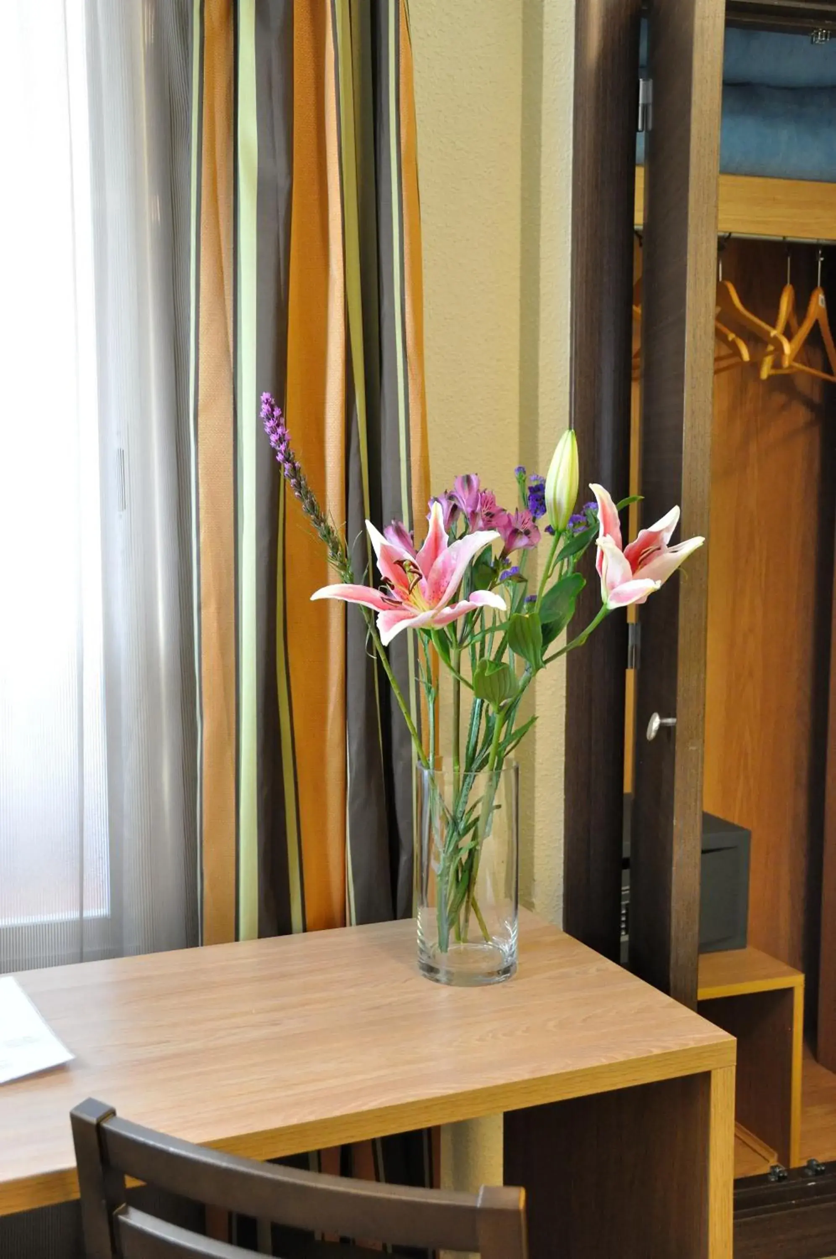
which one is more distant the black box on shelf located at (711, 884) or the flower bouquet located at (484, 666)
black box on shelf

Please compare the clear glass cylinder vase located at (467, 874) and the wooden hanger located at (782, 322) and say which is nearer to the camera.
clear glass cylinder vase

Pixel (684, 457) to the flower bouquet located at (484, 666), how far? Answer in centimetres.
41.4

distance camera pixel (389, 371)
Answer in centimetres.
249.3

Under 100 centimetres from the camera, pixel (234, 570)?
no

